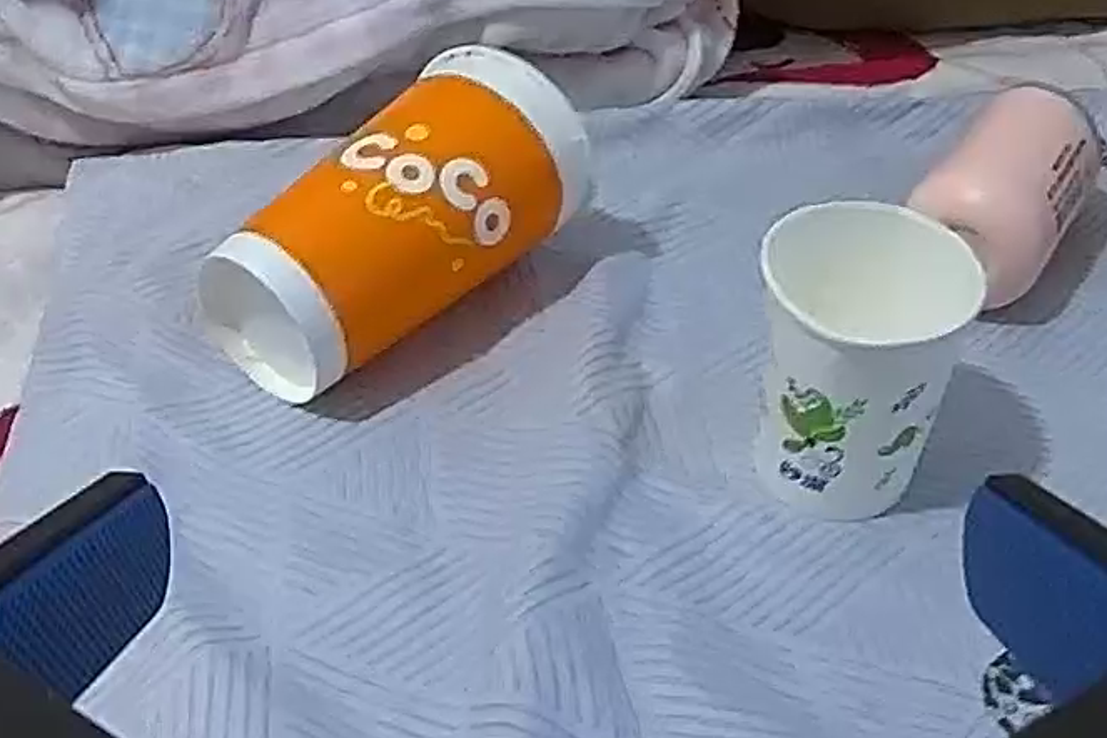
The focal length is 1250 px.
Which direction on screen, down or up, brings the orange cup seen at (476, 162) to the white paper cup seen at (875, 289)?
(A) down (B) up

A

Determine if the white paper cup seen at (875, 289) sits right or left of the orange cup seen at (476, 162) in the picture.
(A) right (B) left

A

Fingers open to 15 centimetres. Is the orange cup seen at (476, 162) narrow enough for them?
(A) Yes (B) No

A

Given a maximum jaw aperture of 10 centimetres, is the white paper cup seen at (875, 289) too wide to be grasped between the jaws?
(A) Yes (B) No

B

